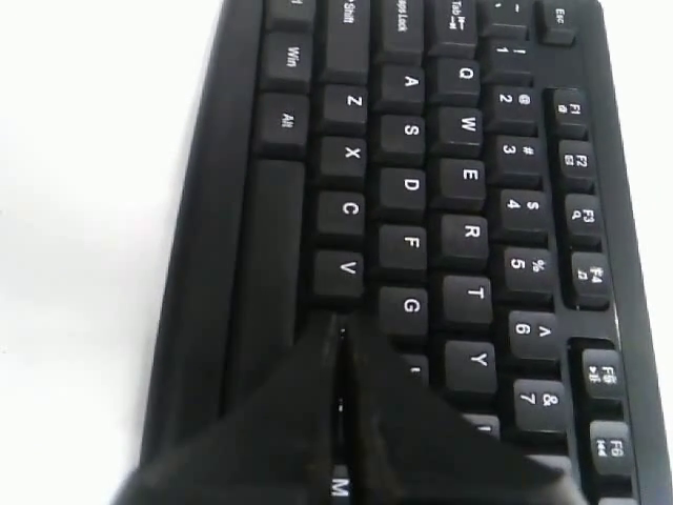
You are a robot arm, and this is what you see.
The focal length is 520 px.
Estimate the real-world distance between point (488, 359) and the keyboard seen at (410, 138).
The actual distance between point (488, 359) and the keyboard seen at (410, 138) is close to 7.2cm.
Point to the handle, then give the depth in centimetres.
This image doesn't seem to have a handle in it.
